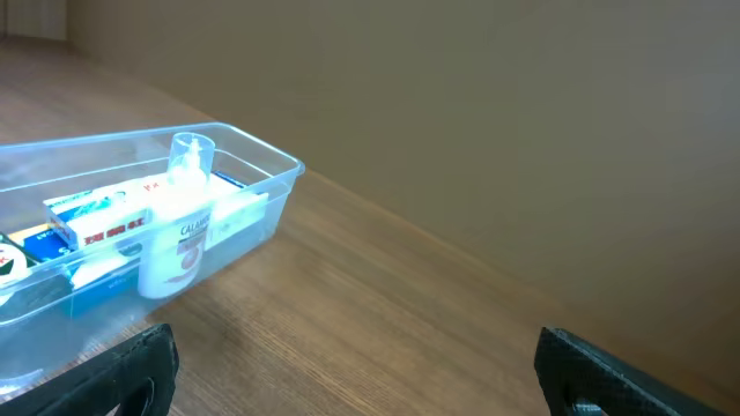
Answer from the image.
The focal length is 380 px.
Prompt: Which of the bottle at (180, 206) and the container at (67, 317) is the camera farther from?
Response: the bottle

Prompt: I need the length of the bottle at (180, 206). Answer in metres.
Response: 0.141 metres

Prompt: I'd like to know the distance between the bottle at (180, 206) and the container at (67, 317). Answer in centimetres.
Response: 10.4 centimetres

